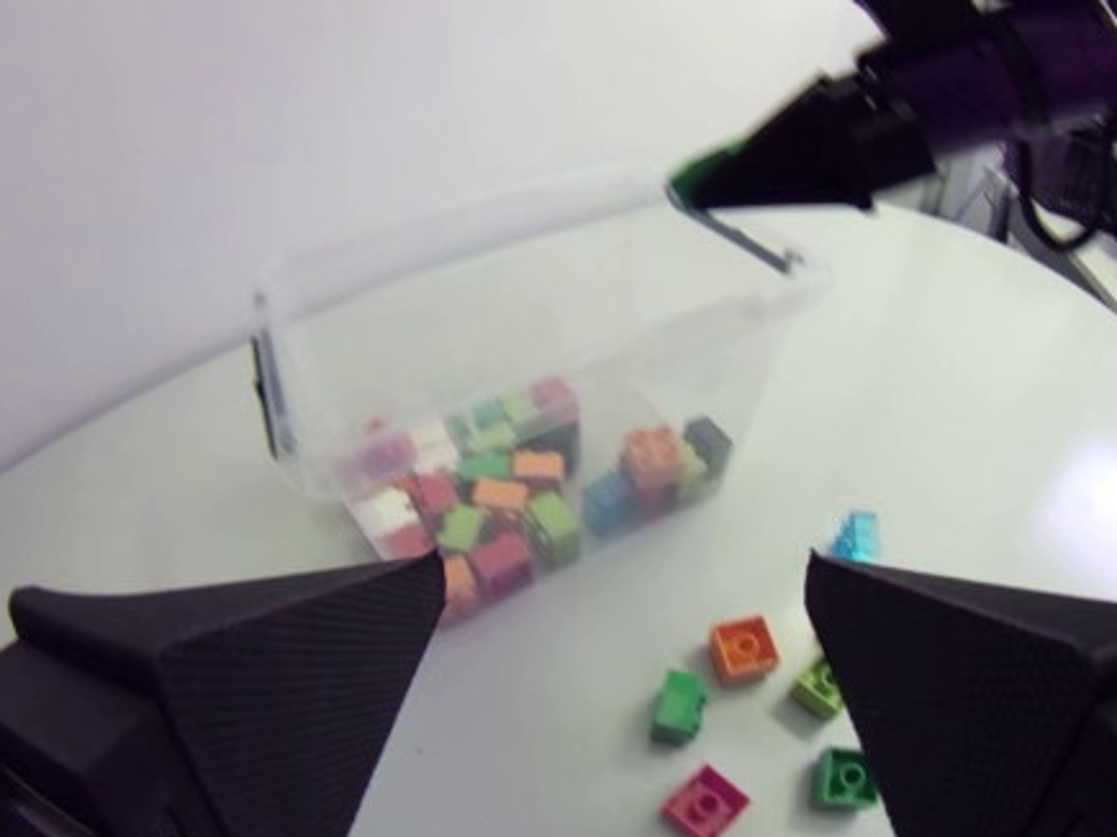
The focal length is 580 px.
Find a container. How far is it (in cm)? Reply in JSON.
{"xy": [512, 350], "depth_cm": 41.1}
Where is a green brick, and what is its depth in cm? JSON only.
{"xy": [679, 709], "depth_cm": 26.3}
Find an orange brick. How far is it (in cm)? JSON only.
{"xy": [740, 640], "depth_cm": 30.4}
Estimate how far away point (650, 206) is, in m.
0.398
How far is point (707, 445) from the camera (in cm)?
35.5
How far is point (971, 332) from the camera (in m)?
0.595
